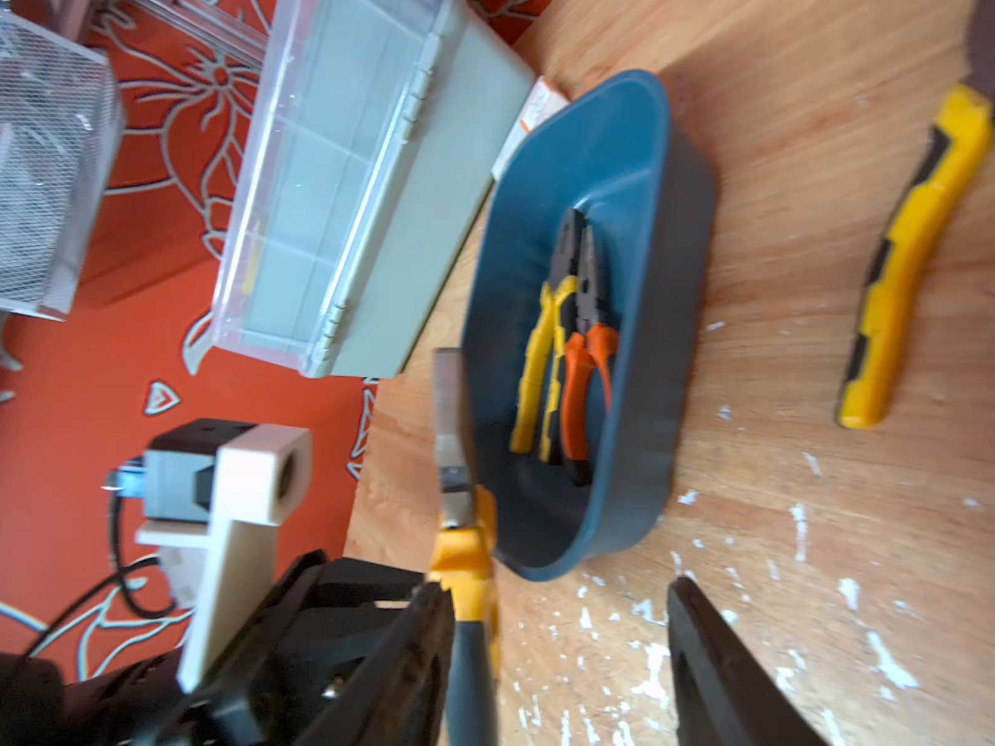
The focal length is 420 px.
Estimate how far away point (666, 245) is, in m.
0.199
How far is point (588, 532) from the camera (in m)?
0.174
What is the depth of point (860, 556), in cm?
15.6
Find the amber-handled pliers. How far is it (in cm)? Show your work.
Location: (591, 348)
Edges: (575, 484), (602, 261)
Size in pixels = sqrt((602 - 575)^2 + (484 - 261)^2) = 225 px
Real size: about 14.2 cm
Depth = focal length * real size / size in pixels = 420 * 14.2 / 225 = 26.5 cm
